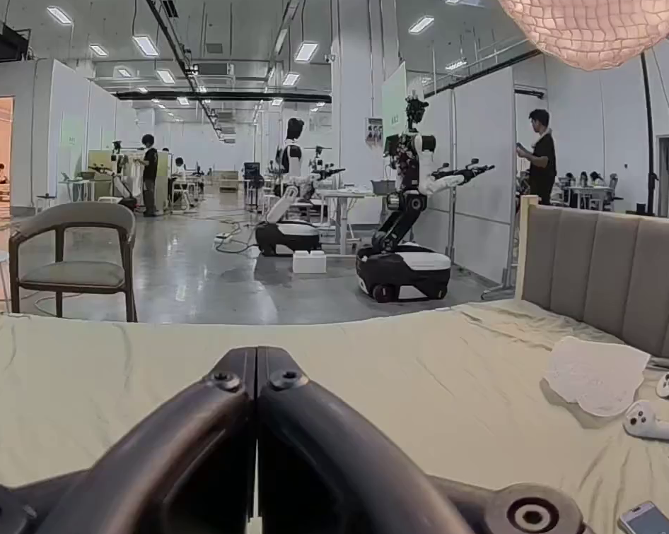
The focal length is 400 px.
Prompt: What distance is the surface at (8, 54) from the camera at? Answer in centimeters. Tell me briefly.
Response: The surface at (8, 54) has a depth from the camera of 481.1 cm.

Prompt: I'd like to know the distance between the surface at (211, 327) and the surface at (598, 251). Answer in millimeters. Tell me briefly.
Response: The real-world distance between the surface at (211, 327) and the surface at (598, 251) is approximately 1194 mm.

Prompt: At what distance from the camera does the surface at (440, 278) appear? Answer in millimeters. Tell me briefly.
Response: Measured from the camera, the surface at (440, 278) is 3025 mm away.

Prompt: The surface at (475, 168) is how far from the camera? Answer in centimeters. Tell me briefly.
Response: The distance from the camera to the surface at (475, 168) is 287.0 cm.

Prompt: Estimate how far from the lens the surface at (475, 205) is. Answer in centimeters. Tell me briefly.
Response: Seen from the camera, the surface at (475, 205) lies at a depth of 349.8 cm.

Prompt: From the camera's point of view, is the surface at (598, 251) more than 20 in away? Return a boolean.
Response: true

